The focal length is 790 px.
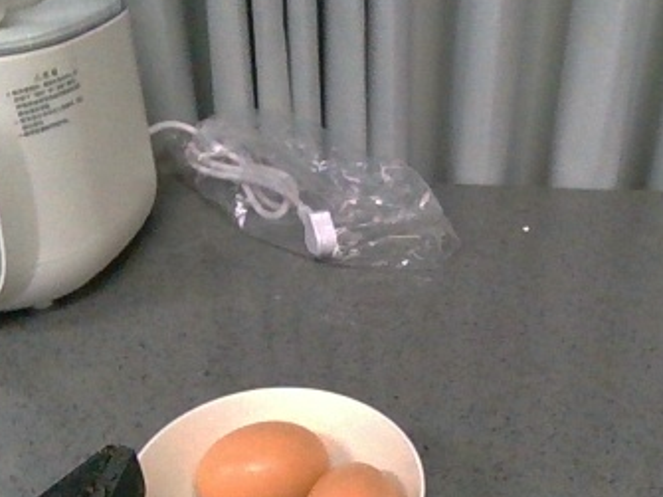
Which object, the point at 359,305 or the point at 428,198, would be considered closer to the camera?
the point at 359,305

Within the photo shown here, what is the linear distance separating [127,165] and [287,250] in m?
0.13

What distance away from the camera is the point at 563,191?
0.69 m

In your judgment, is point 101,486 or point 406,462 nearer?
point 101,486

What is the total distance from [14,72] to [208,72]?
293 millimetres

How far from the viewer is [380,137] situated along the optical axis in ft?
2.28

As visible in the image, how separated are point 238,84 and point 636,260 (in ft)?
1.17

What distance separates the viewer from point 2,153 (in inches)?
16.90

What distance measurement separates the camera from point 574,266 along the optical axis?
0.56m

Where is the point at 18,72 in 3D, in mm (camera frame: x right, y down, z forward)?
(-163, -92, 429)

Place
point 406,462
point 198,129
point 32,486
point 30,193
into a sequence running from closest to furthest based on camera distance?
1. point 406,462
2. point 32,486
3. point 30,193
4. point 198,129

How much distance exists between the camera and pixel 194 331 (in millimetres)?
491

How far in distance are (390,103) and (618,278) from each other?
0.25 meters

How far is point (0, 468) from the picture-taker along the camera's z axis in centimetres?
38.6

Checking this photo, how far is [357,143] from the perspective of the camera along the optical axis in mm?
701

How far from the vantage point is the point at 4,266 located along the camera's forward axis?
450mm

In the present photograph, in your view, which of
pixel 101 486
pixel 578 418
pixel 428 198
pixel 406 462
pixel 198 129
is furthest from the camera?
pixel 198 129

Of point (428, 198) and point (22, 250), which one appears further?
point (428, 198)

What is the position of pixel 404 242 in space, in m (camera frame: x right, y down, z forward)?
(0.053, -0.004, 0.566)

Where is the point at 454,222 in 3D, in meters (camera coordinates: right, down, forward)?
(0.099, -0.020, 0.631)

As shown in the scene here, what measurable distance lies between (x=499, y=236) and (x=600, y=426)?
231 mm

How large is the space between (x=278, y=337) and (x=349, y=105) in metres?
0.27

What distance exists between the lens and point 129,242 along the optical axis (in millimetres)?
600
